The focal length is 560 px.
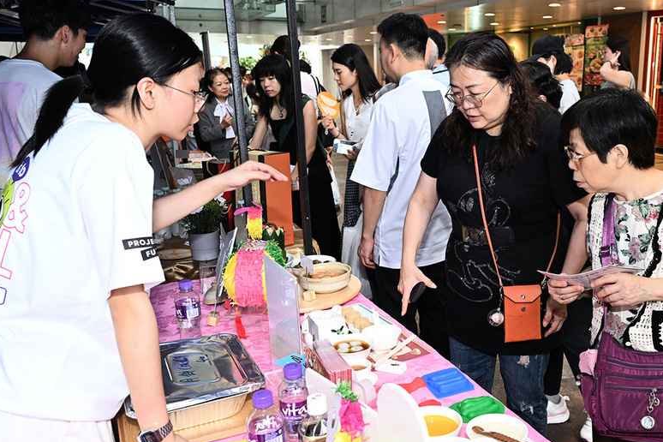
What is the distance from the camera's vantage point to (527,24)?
11899 millimetres

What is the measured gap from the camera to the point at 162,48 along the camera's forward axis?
1.05 metres

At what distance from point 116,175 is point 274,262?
0.58 meters

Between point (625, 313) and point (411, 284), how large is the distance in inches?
25.7

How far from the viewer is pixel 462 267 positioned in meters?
1.70

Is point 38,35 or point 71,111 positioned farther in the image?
point 38,35

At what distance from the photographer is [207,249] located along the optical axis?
7.82 ft

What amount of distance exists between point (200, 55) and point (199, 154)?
4.22 meters

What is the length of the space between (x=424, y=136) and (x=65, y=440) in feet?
5.54

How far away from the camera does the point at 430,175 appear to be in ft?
5.98

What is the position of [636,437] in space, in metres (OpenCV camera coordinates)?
(0.75, 0.54, 1.35)

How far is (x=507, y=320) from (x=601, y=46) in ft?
34.4

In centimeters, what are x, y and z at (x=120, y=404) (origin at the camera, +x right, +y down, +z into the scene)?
(-41, 36, 110)

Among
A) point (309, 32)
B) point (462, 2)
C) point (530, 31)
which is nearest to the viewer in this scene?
point (462, 2)

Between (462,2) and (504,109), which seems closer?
(504,109)

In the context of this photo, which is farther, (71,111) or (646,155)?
(646,155)

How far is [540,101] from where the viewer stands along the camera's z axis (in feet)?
5.32

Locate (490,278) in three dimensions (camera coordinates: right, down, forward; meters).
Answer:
(0.47, 0.17, 1.64)

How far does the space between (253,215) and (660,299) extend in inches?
46.0

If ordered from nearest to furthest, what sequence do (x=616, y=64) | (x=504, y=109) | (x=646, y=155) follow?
(x=646, y=155) → (x=504, y=109) → (x=616, y=64)

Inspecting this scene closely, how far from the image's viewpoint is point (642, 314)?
1.31 metres

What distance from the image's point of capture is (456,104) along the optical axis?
1.62 metres

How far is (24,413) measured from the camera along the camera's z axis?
1.01 meters
